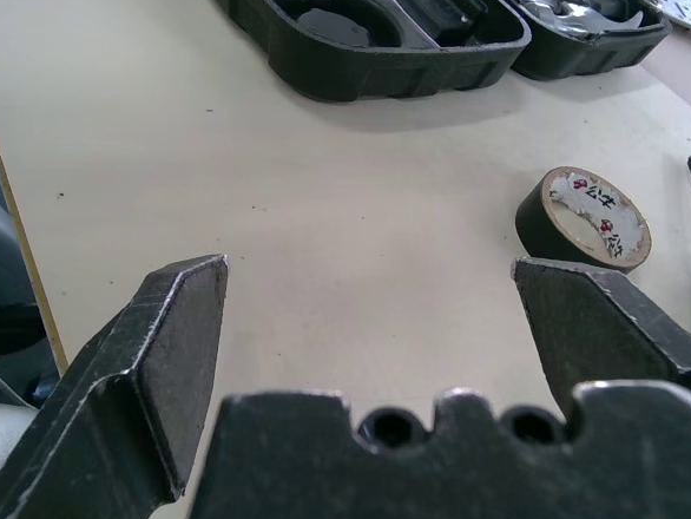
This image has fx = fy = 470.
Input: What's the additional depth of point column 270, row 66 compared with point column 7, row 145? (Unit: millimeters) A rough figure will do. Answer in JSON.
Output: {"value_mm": 64}
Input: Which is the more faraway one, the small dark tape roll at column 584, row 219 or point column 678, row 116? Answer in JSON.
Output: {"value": "point column 678, row 116"}
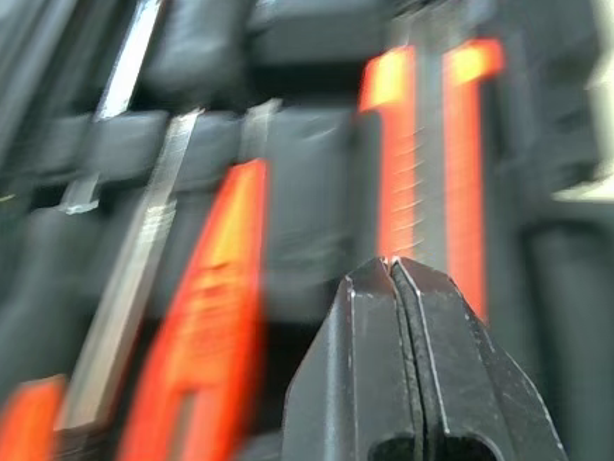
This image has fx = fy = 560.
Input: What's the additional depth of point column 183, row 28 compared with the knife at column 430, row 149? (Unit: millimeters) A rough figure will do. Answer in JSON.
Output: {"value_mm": 32}
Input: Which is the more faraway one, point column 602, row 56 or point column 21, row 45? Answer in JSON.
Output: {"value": "point column 21, row 45"}
